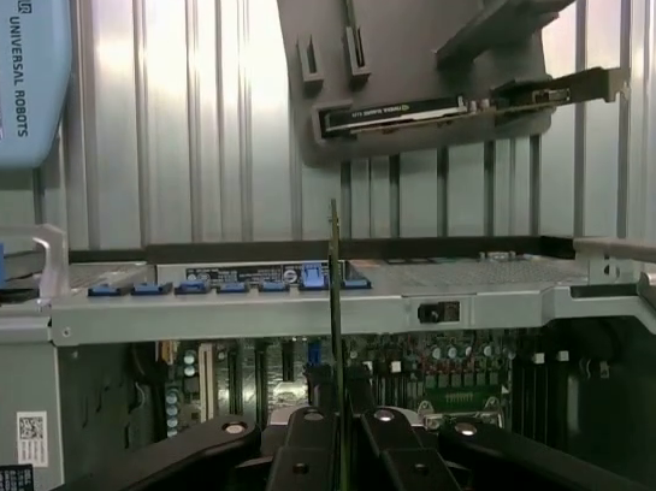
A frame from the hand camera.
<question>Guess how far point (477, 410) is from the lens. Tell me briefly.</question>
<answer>Somewhere near 386 millimetres.</answer>
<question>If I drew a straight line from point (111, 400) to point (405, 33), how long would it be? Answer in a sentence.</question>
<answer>It's about 330 millimetres.</answer>
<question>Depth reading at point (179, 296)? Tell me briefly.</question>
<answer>Close to 223 millimetres.</answer>
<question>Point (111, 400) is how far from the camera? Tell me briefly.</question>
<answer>Somewhere near 277 millimetres.</answer>
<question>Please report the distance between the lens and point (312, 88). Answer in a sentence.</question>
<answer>It's about 360 millimetres away.</answer>
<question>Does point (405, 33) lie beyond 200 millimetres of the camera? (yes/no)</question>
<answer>yes</answer>
